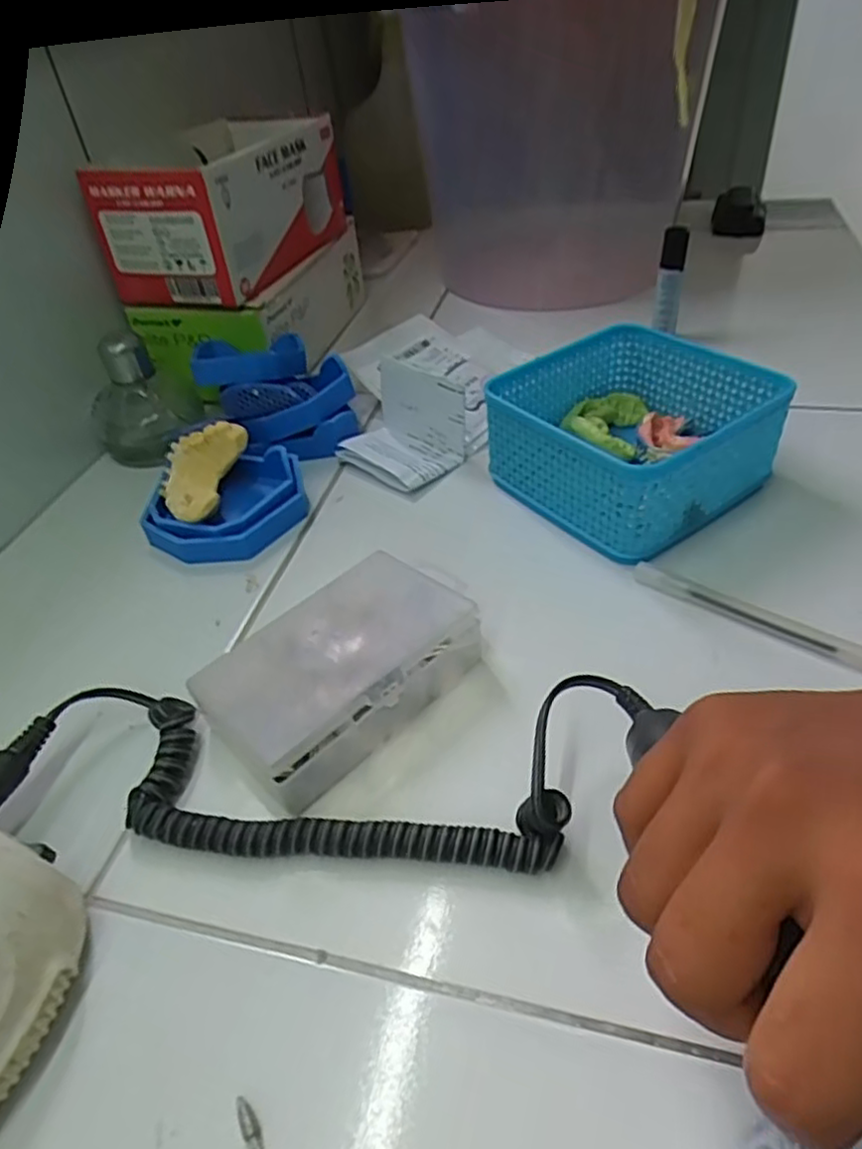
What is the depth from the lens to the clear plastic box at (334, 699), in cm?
31.3
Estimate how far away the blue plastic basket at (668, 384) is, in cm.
41.3
